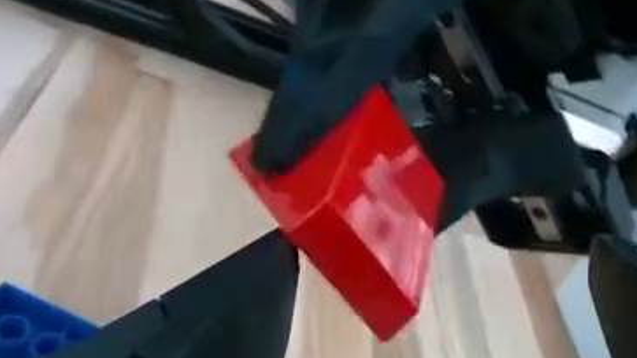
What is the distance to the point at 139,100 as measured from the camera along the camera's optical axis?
0.41m

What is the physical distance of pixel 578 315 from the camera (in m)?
0.41

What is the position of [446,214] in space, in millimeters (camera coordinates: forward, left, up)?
(149, -34, -10)

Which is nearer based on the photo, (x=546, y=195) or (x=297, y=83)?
(x=297, y=83)

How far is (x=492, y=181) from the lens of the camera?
0.16 m

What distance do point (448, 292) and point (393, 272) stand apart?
0.30 meters

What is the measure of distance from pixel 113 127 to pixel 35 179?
0.07m

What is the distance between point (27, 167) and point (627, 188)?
44.4 centimetres

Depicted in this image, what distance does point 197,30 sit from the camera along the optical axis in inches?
17.66

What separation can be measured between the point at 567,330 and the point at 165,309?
408mm

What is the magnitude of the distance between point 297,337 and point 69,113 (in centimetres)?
20.0

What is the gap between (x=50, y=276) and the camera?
0.30m

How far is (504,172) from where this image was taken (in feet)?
0.52

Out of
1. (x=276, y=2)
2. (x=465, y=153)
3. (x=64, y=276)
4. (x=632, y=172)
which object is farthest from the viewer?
(x=276, y=2)

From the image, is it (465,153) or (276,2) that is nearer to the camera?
(465,153)

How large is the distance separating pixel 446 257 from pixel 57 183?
0.851ft

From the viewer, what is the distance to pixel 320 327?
334mm

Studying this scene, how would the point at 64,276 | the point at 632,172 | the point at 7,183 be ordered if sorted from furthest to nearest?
the point at 632,172 > the point at 7,183 > the point at 64,276

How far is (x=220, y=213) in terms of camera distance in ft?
1.20

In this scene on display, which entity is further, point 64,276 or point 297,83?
point 64,276

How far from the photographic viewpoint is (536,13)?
15.8 cm

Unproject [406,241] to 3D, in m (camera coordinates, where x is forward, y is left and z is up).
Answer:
(0.114, -0.018, -0.012)

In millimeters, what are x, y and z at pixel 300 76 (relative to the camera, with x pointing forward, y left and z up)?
(135, 4, 24)
